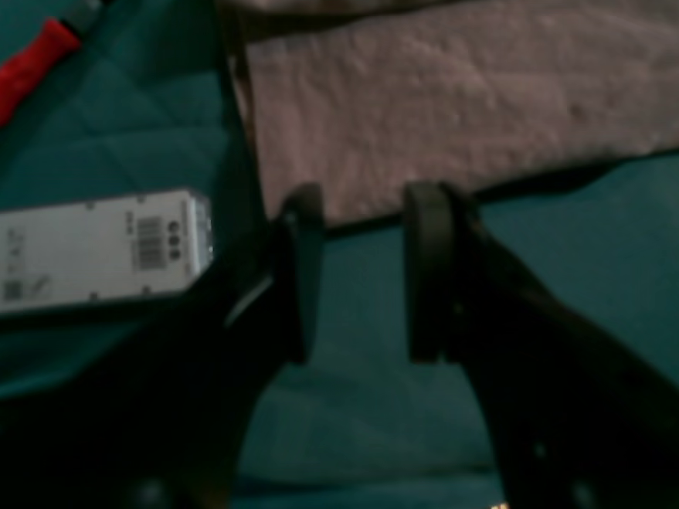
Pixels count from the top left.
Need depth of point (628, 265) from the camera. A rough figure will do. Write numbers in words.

Seven inches.

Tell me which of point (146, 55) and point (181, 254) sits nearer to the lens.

Point (181, 254).

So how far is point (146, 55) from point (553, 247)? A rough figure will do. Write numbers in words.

Nine inches.

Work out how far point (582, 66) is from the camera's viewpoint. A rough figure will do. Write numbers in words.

Seven inches.

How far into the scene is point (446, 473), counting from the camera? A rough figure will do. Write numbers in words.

Seven inches.

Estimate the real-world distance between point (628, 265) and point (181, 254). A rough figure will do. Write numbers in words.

Eight inches.

